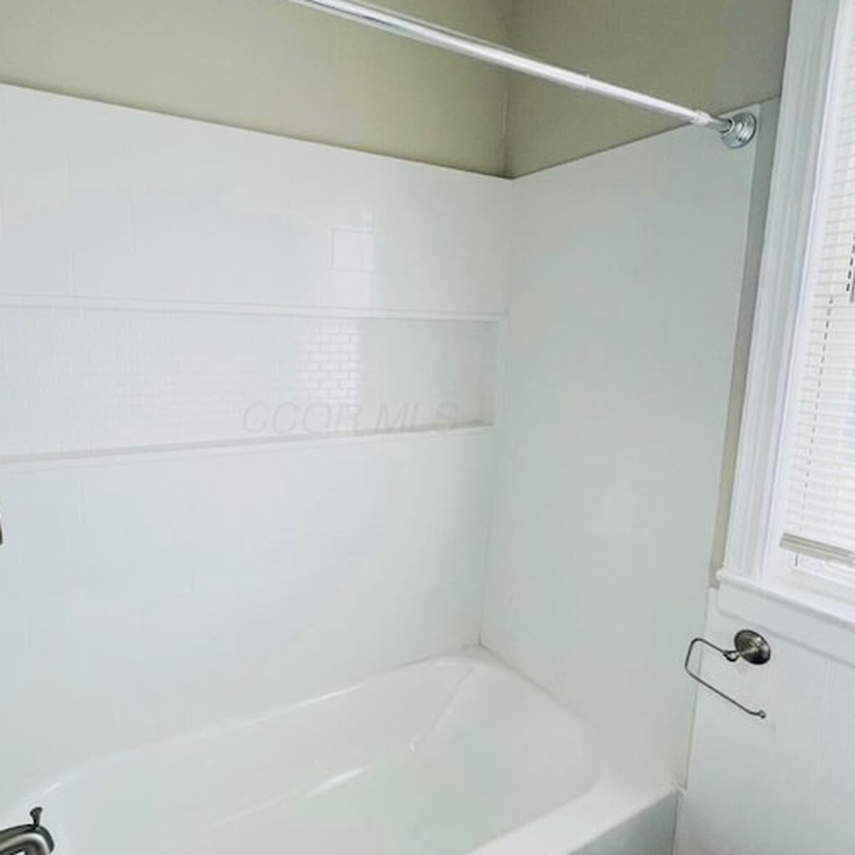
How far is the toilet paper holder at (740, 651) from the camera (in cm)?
127.1
